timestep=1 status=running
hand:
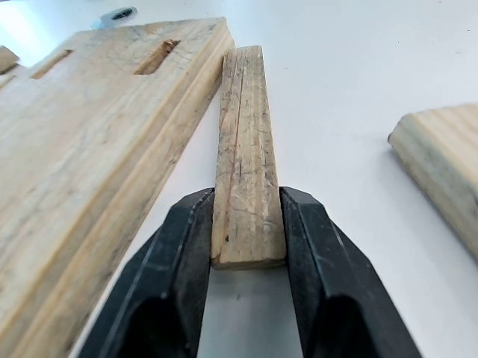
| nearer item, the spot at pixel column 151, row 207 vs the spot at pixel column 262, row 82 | the spot at pixel column 151, row 207 |
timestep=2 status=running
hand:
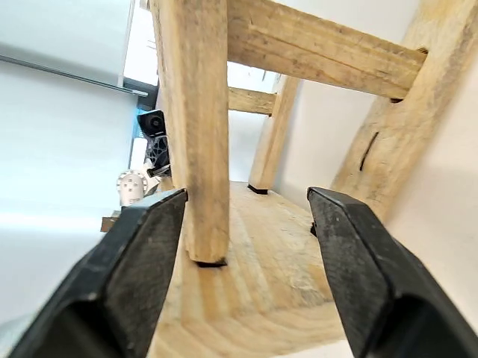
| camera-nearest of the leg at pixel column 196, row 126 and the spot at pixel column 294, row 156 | the leg at pixel column 196, row 126 |
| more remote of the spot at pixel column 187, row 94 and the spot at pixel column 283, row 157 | the spot at pixel column 283, row 157 |
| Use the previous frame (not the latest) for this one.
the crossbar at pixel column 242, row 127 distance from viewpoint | 120 mm |
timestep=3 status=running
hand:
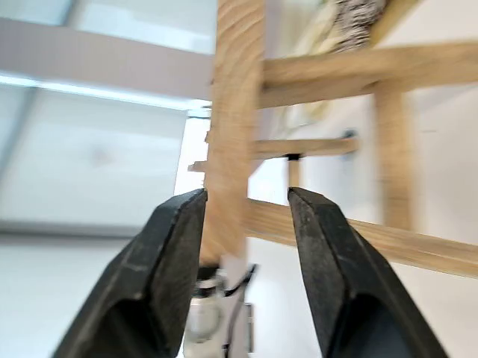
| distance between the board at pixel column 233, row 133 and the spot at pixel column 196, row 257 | 66 mm |
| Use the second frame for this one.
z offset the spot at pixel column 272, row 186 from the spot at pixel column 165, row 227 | 232 mm |
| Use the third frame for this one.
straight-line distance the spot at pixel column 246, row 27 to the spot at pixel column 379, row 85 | 89 mm |
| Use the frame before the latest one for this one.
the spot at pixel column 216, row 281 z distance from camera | 107 mm |
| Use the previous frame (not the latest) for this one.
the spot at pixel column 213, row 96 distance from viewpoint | 93 mm |
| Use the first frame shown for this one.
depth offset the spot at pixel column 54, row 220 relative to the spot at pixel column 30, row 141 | -34 mm |
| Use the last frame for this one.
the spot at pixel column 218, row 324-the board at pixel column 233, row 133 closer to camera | the board at pixel column 233, row 133 |
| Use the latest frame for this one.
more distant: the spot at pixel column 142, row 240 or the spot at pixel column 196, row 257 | the spot at pixel column 196, row 257 |
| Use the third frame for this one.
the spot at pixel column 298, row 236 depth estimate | 85 mm |
